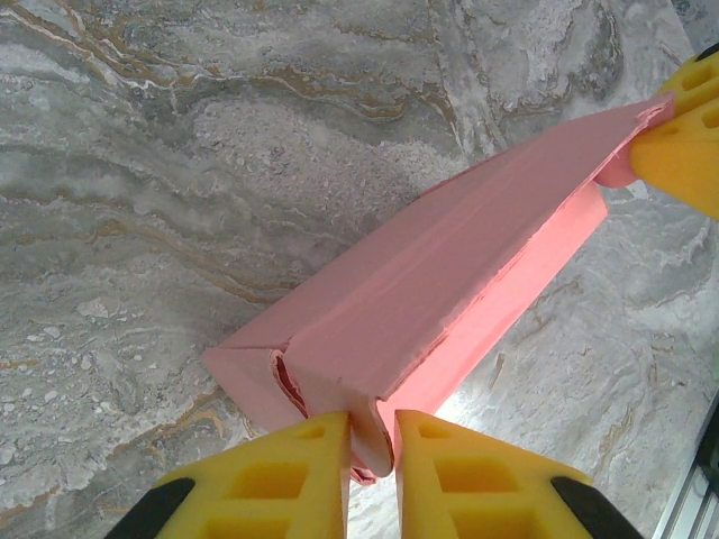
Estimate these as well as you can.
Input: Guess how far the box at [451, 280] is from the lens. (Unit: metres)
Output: 0.115 metres from the camera.
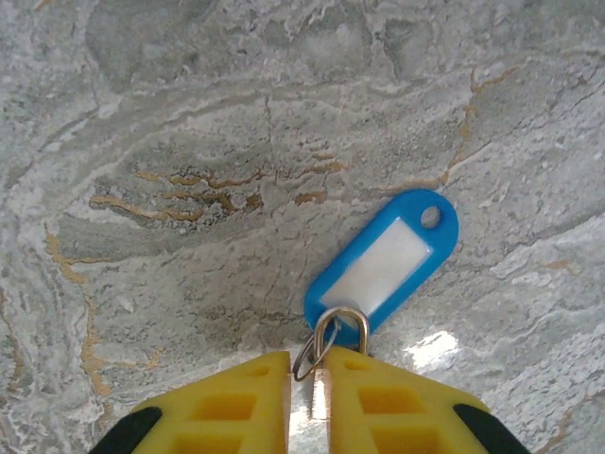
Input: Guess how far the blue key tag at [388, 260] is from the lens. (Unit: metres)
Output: 0.096 metres from the camera.
